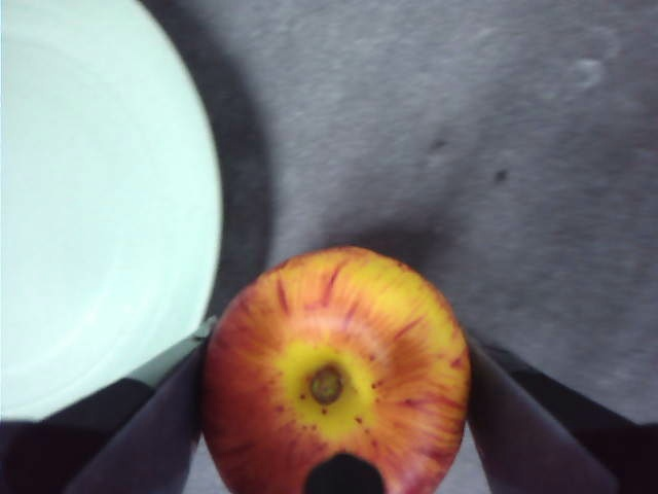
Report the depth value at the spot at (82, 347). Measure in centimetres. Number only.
17.2
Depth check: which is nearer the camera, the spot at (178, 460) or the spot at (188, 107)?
spot at (178, 460)
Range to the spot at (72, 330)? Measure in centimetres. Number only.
17.4
